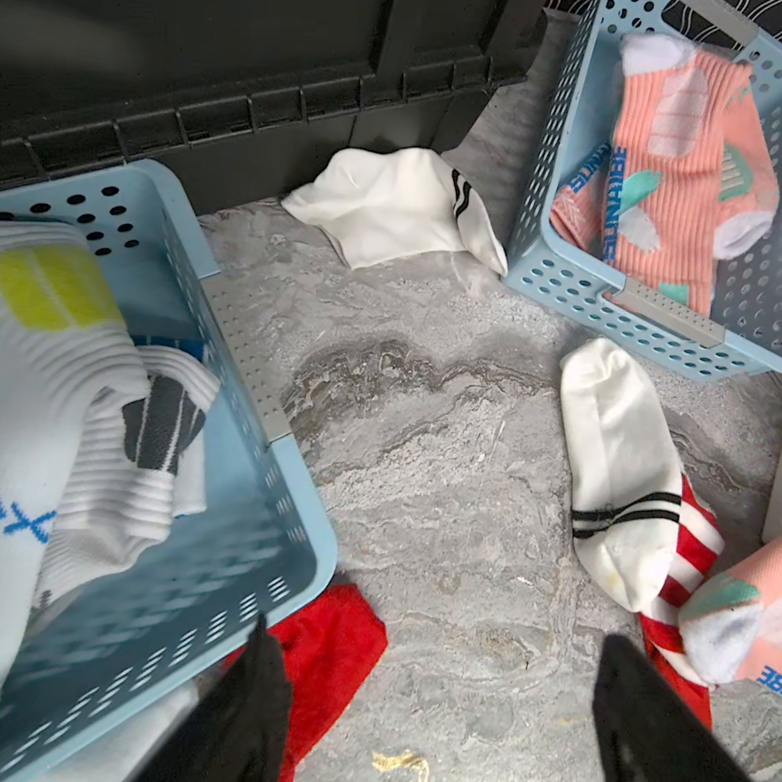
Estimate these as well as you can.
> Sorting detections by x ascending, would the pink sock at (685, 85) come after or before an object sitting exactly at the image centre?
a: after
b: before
a
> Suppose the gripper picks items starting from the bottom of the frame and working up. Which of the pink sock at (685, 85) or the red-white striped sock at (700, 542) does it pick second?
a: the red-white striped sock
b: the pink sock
b
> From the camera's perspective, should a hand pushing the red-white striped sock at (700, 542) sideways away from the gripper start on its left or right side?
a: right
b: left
b
